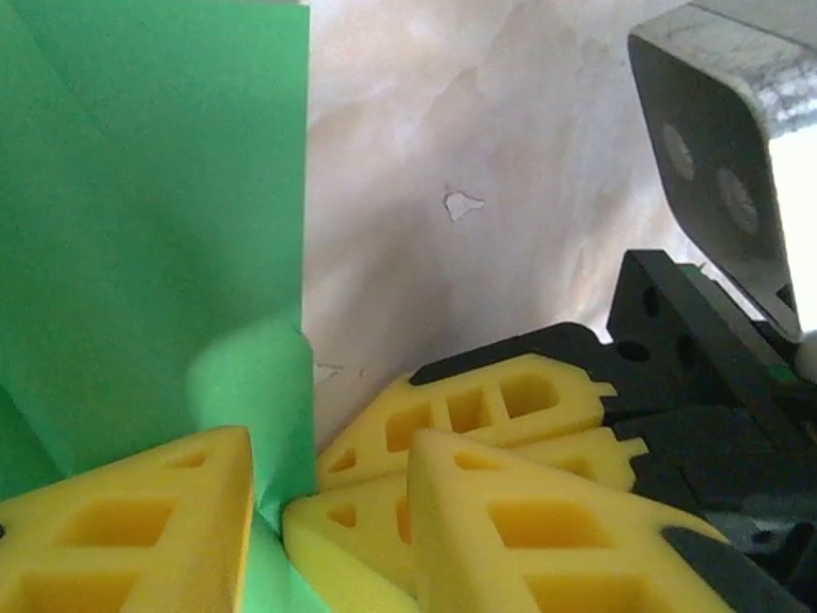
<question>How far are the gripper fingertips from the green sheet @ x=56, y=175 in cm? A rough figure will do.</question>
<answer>5 centimetres</answer>
